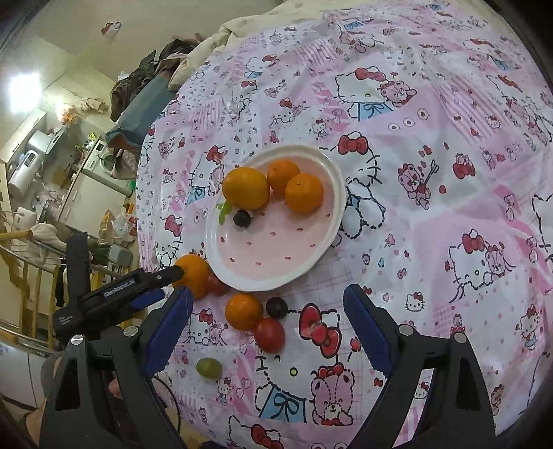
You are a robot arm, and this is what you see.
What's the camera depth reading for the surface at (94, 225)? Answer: 183.7 cm, roughly.
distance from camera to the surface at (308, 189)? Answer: Looks like 22.4 cm.
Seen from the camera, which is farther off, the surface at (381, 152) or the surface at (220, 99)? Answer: The surface at (220, 99) is the more distant one.
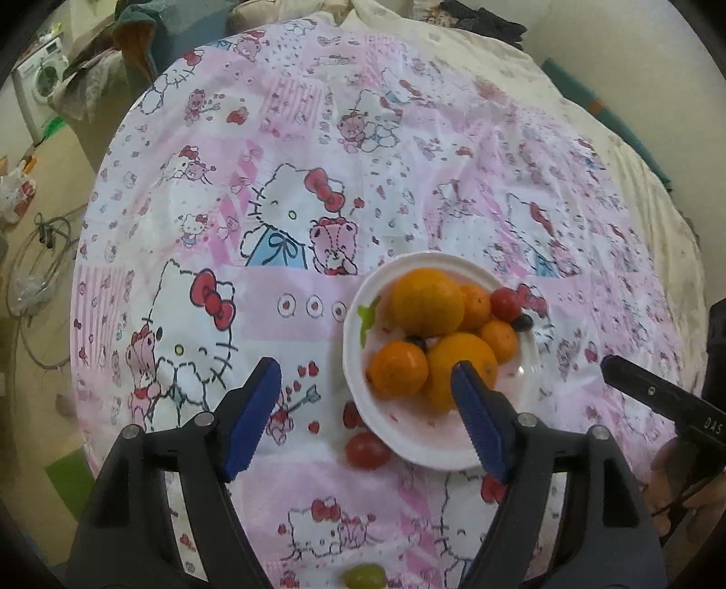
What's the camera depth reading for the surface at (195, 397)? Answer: 15.7 cm, roughly.
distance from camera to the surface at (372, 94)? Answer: Looks like 34.6 cm.
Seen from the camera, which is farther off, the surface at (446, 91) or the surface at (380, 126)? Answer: The surface at (446, 91) is the more distant one.
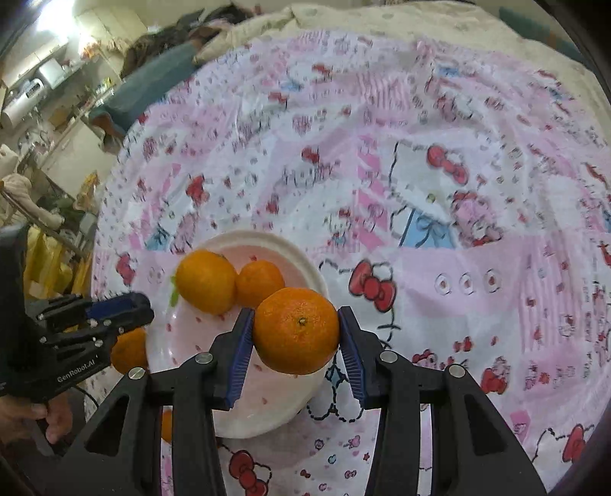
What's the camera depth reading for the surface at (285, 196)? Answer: 25.3 cm, roughly.
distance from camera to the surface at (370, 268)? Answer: Looks like 18.7 cm.
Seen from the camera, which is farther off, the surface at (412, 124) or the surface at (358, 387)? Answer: The surface at (412, 124) is the more distant one.
